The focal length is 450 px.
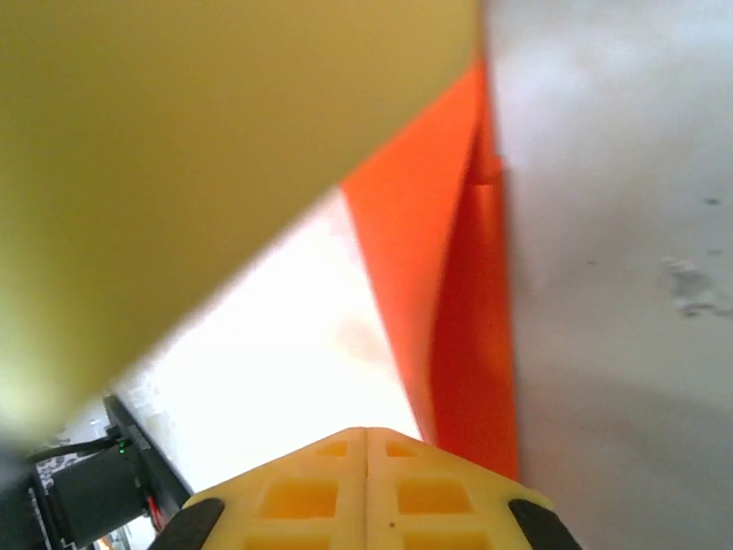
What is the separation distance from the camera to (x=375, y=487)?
0.217ft

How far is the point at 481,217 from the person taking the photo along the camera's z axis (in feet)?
0.26

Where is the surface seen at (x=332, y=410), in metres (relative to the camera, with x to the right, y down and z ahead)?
(-0.010, 0.040, 0.137)

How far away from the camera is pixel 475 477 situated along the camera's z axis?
0.225ft

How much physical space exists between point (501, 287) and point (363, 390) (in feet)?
0.18

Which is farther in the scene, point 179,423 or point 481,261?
point 179,423

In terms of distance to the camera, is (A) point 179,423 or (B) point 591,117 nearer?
(B) point 591,117

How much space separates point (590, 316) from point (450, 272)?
0.03 metres

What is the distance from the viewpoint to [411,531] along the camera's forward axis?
5.7 centimetres

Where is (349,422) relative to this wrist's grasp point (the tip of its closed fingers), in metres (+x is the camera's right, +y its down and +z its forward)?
(-0.006, 0.006, 0.038)

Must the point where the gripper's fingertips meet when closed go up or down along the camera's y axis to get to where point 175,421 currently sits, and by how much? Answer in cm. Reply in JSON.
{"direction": "down", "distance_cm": 5.4}

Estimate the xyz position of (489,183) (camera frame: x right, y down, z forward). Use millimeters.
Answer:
(21, -16, 77)

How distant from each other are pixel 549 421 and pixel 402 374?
36 millimetres

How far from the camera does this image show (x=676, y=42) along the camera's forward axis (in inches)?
2.16

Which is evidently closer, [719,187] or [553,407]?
[719,187]

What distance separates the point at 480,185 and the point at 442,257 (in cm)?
1.7

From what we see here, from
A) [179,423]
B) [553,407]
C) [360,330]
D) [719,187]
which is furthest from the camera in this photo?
[179,423]

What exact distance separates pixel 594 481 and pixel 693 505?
1.4 centimetres

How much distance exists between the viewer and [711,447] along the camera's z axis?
6.3cm

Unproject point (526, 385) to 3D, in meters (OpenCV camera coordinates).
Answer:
(0.030, 0.020, 0.084)

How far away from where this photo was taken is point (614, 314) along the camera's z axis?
0.224ft

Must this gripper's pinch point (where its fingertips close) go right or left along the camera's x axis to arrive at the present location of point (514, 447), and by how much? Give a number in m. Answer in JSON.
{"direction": "right", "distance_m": 0.028}

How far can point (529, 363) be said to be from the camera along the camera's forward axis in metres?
0.08

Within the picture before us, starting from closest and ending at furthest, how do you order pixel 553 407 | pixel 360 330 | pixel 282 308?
1. pixel 553 407
2. pixel 360 330
3. pixel 282 308

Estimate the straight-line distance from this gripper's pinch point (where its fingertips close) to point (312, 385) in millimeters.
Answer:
52

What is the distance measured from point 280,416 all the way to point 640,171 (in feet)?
0.46

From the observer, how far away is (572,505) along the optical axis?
0.08 metres
